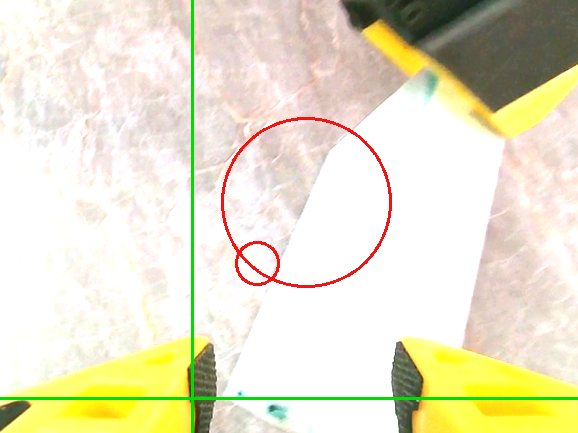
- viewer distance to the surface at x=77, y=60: 24 centimeters.
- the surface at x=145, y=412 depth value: 6 centimeters.
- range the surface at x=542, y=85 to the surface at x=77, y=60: 24 centimeters.
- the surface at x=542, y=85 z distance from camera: 14 centimeters.
